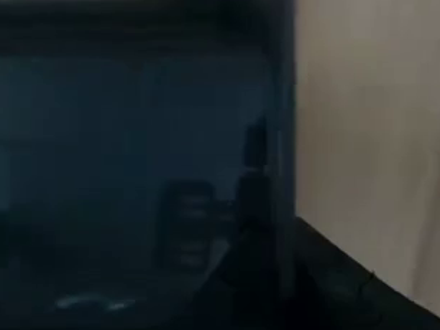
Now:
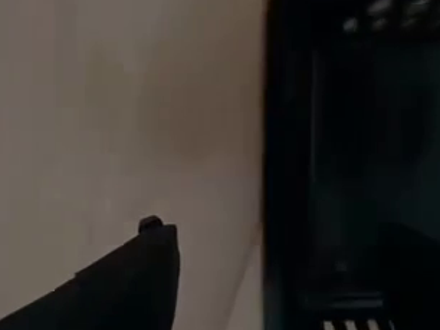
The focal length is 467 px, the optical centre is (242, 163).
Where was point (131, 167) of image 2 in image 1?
out of view
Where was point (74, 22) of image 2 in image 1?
out of view
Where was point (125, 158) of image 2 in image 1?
out of view
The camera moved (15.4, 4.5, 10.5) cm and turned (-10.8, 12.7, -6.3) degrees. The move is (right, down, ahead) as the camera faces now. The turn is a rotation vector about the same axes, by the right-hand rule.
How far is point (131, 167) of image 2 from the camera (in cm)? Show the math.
In image 1: out of view, so can't triangulate
Depth ≈ 15.0 cm
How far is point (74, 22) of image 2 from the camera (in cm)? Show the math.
In image 1: out of view, so can't triangulate
Depth ≈ 13.4 cm
